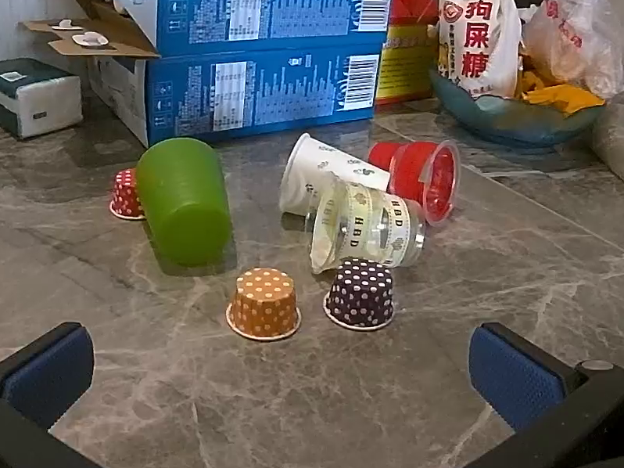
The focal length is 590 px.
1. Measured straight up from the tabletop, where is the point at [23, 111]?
Its height is 1.4 in.
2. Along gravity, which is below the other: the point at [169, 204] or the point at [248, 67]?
It's the point at [169, 204].
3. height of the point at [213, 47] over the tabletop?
It's 4.3 in up.
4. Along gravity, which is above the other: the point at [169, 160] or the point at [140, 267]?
It's the point at [169, 160].
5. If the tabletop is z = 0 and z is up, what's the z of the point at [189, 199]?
It's 2.1 in up.
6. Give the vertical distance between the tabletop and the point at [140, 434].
Its height is 0.0 in.
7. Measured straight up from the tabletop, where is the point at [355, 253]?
It's 1.3 in up.
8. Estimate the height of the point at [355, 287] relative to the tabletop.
Its height is 1.2 in.
